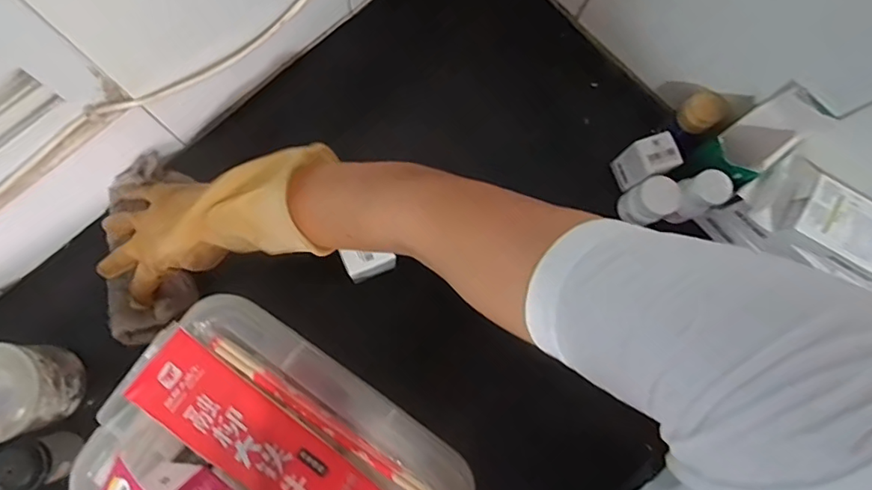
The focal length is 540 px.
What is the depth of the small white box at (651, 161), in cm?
58.4
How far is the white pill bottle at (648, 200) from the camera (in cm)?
57.5
